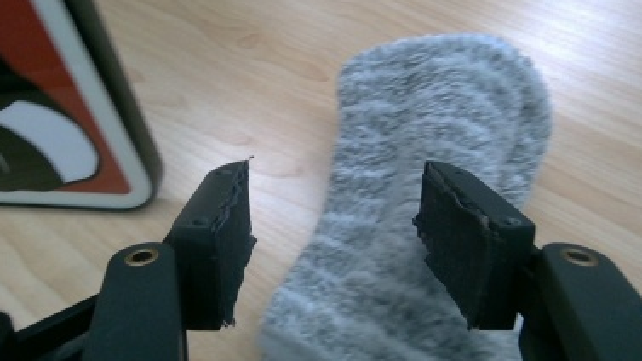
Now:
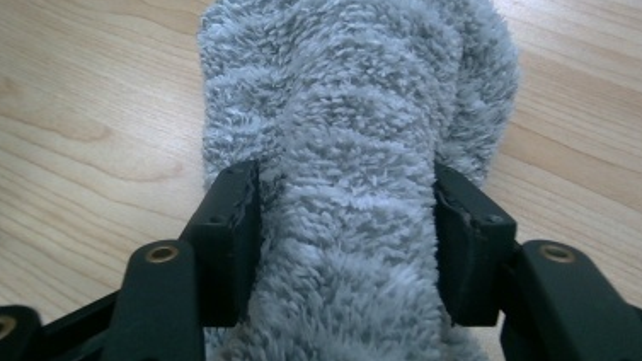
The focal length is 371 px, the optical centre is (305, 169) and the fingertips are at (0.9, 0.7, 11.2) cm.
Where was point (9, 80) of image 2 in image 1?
[182, 98]
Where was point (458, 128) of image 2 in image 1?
[515, 155]
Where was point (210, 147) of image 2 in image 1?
[341, 150]
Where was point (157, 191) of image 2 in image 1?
[285, 184]
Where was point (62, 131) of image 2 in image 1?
[218, 136]
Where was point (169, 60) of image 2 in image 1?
[295, 95]
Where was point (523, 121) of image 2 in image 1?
[556, 164]
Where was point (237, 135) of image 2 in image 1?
[362, 144]
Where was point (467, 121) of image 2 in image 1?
[521, 151]
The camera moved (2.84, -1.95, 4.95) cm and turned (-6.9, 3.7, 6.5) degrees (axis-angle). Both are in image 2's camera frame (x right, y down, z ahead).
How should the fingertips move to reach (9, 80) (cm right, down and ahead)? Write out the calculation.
In image 1: (182, 98)
Lens distortion: small
Corrected for the turn = (182, 98) rotated by (6.9, -3.7, -6.5) degrees = (140, 65)
Disparity in x = 140 − 9 = 131 px
Pixels from centre = 140 − 305 = -165 px
Depth = (focal length × move right − pixels from centre × move ahead) / disparity = (371 × 2.84 − (-165) × 4.95) / 131 = (1053.64 − (-816.75)) / 131 = 1870.39 / 131 = 14.3 cm
Right of the camera = (x − centre x) × depth / focal length = (9 − 305) × 14.3 / 371 = -11.4 cm
Down from the camera = (y − centre y) × depth / focal length = (80 − 169) × 14.3 / 371 = -3.4 cm
Offset = (right, down, depth) − fingertips = (-11.4, -3.4, 14.3) − (0.9, 0.7, 11.2) = (-12.3, -4.1, 3.1) cm
Would the fingertips close on that exact spot? no
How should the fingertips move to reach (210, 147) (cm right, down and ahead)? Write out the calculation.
In image 1: (341, 150)
Lens distortion: small
Corrected for the turn = (341, 150) rotated by (6.9, -3.7, -6.5) degrees = (312, 102)
Disparity in x = 312 − 210 = 102 px
Pixels from centre = 312 − 305 = 7 px
Depth = (focal length × move right − pixels from centre × move ahead) / disparity = (371 × 2.84 − 7 × 4.95) / 102 = (1053.64 − 34.65) / 102 = 1018.99 / 102 = 10.0 cm
Right of the camera = (x − centre x) × depth / focal length = (210 − 305) × 10.0 / 371 = -2.6 cm
Down from the camera = (y − centre y) × depth / focal length = (147 − 169) × 10.0 / 371 = -0.6 cm
Offset = (right, down, depth) − fingertips = (-2.6, -0.6, 10.0) − (0.9, 0.7, 11.2) = (-3.5, -1.3, -1.2) cm
Would the fingertips close on that exact spot? maybe
